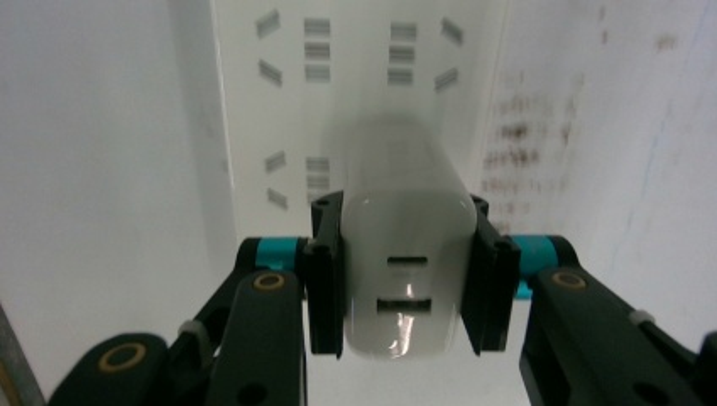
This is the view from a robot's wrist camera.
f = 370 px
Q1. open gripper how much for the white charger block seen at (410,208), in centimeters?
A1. I'd say 2.9 centimeters.

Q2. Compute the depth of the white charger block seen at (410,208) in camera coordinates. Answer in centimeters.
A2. It's about 7.9 centimeters away.

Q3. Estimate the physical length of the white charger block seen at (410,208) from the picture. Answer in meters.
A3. That's around 0.069 meters.

